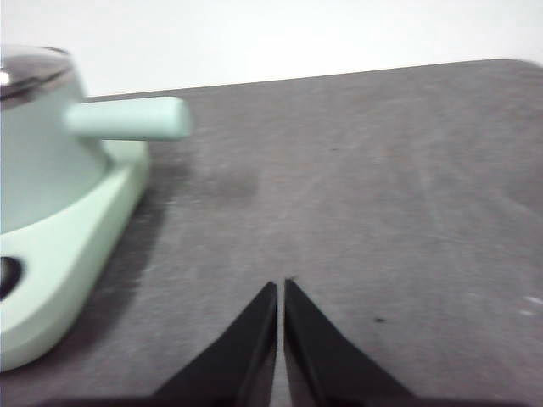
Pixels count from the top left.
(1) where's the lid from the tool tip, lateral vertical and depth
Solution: 16.3 cm left; 5.7 cm up; 16.5 cm forward
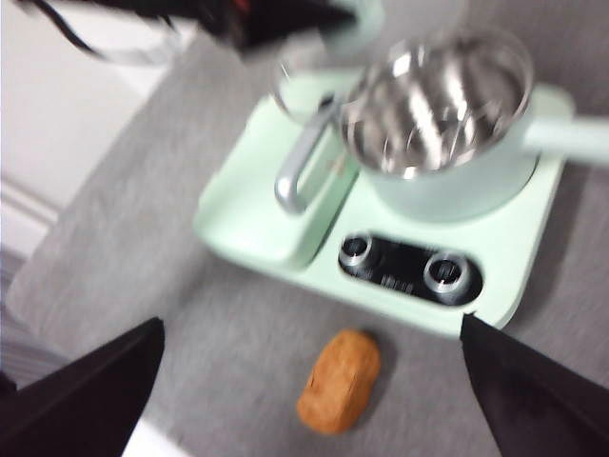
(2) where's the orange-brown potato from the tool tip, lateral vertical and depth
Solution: 1.7 cm right; 19.4 cm down; 18.0 cm forward
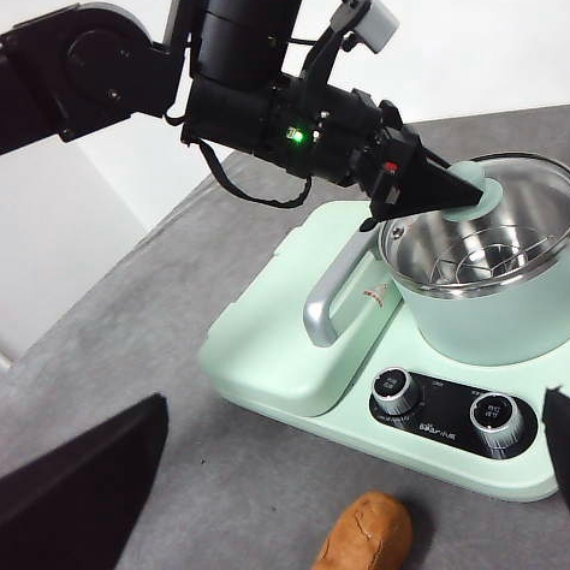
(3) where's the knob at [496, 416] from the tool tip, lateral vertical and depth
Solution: 9.7 cm right; 15.2 cm down; 21.2 cm forward
